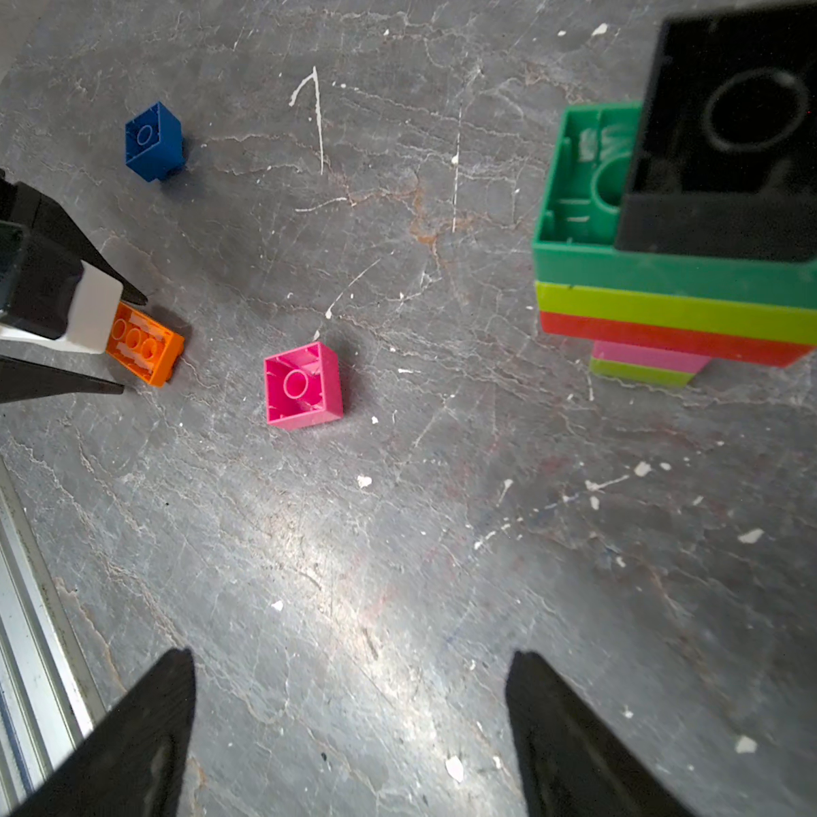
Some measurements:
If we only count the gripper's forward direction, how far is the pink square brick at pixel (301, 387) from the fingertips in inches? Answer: 5.6 in
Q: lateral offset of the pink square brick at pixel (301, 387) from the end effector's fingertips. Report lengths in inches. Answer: left 1.2 in
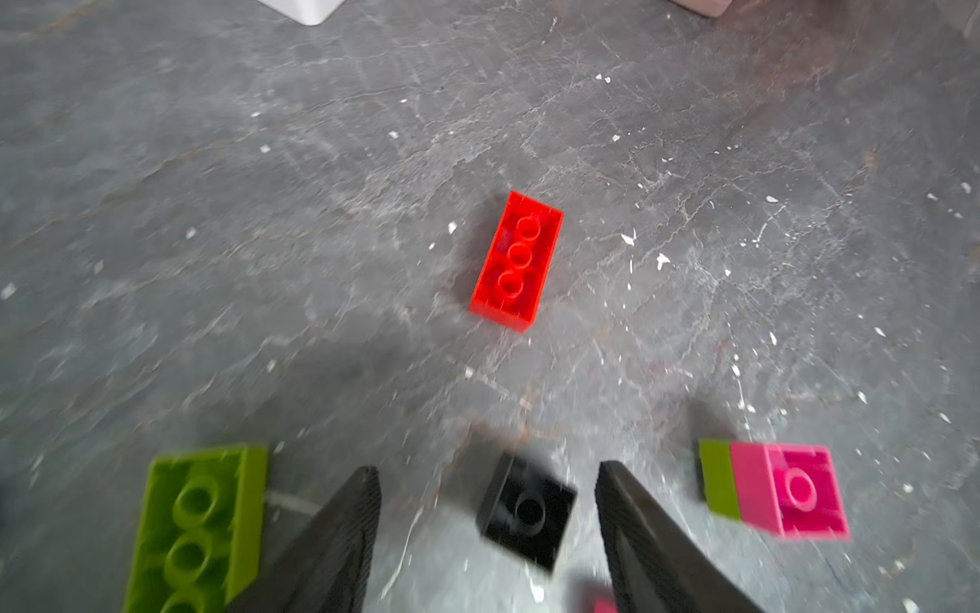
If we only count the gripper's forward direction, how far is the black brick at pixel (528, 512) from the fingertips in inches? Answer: 1.0 in
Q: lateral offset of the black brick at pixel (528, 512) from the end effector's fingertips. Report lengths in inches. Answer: right 0.6 in
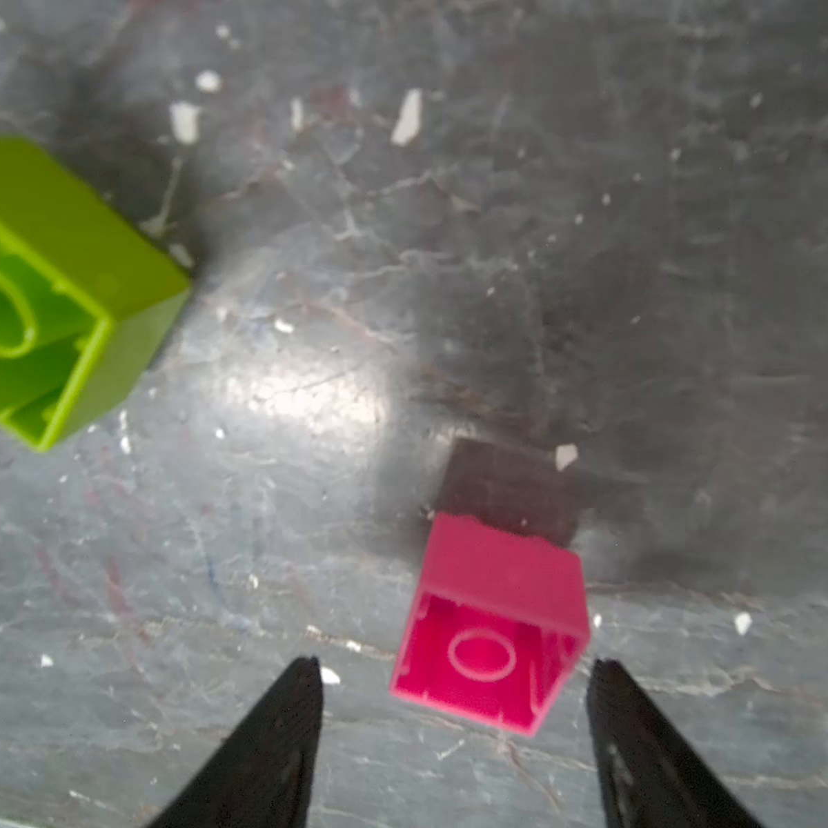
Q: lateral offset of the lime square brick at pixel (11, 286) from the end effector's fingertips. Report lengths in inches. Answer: left 2.6 in
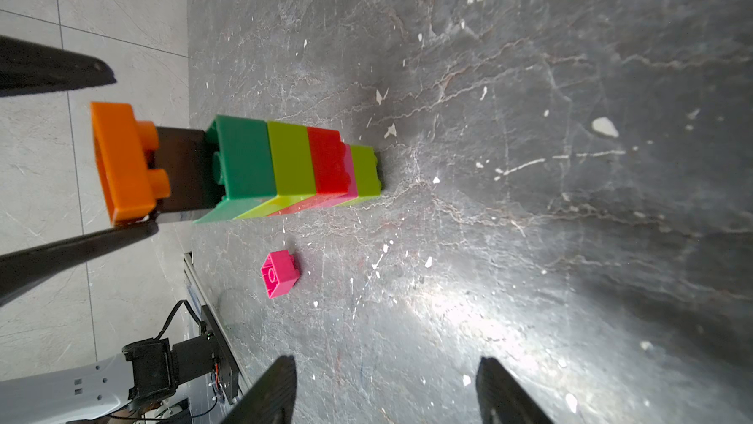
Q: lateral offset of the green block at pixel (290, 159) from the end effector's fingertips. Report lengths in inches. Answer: left 1.9 in
